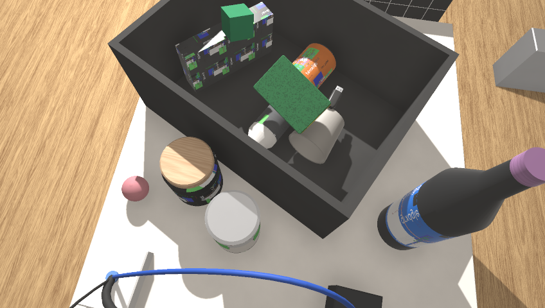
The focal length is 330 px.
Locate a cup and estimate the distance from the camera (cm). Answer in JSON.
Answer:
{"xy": [319, 136], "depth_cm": 53.1}

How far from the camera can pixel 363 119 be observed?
62.6 centimetres

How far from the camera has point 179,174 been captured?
0.459m

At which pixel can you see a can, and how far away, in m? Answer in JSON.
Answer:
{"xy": [233, 221], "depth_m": 0.439}

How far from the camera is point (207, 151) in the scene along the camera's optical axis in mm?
474

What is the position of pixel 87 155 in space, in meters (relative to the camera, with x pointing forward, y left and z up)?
(1.447, 0.802, -0.007)

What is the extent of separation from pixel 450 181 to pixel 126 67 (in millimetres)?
464

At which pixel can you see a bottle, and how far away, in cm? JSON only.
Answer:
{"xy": [457, 201], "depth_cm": 35.4}

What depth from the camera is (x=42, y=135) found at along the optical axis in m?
1.475

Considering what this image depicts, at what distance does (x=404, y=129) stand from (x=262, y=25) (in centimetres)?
31.1

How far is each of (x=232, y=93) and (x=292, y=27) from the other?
0.574 ft

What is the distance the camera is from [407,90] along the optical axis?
58.7 centimetres

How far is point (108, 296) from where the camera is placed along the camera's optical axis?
1.441ft

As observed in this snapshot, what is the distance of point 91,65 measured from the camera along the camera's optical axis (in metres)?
1.622

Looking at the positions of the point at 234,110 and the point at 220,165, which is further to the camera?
the point at 234,110

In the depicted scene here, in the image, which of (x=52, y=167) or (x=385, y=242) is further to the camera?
(x=52, y=167)

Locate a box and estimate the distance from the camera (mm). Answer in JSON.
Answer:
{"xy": [222, 54], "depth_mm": 584}

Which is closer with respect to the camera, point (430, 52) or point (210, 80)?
point (430, 52)

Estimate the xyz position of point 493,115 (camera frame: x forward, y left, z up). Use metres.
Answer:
(1.602, -1.058, 0.183)

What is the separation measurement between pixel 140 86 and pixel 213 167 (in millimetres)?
192

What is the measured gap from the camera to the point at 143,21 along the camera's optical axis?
482mm
